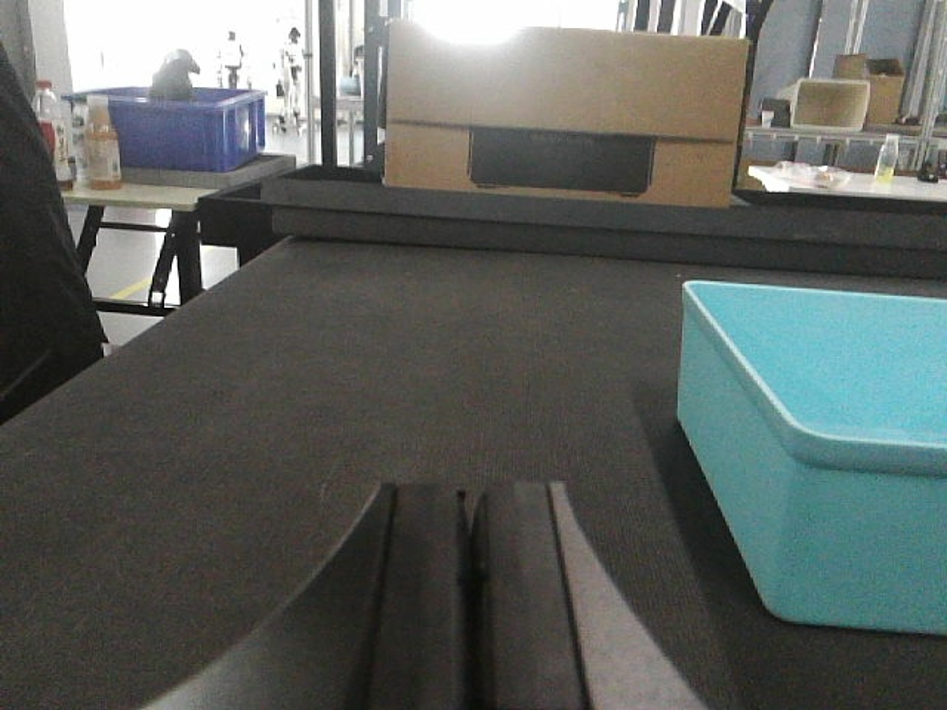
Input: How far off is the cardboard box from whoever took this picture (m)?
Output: 0.94
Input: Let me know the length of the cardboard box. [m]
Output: 0.46
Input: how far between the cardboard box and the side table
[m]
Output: 0.82
